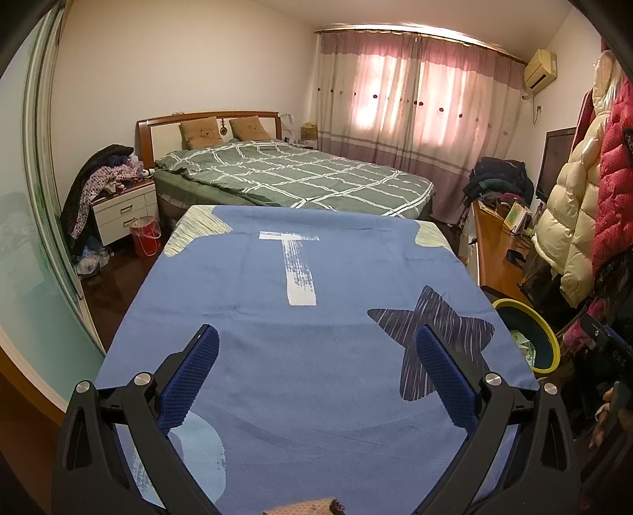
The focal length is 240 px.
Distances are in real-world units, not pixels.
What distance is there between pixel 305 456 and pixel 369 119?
3.543 metres

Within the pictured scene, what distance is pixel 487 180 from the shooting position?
1.920 metres

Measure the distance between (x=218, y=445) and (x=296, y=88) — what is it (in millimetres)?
3869

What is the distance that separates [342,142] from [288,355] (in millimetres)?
3527

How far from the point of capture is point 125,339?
9.08 inches

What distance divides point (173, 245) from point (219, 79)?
2.642 meters

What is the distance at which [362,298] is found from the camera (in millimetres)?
358

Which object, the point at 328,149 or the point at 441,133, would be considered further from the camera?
the point at 328,149

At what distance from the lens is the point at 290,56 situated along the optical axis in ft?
8.304

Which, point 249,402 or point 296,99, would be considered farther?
point 296,99

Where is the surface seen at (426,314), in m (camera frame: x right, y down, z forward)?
(0.170, 0.081, 0.337)

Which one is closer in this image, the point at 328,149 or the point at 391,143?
the point at 391,143

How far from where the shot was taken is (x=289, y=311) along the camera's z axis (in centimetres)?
32.2

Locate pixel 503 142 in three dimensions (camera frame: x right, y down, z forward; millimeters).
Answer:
(2382, -1489, 2096)

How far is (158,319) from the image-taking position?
0.889 ft

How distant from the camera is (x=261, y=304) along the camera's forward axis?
1.069ft

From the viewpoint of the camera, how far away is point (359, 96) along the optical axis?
2806 millimetres

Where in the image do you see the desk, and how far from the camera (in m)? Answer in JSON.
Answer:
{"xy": [317, 357], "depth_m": 0.264}
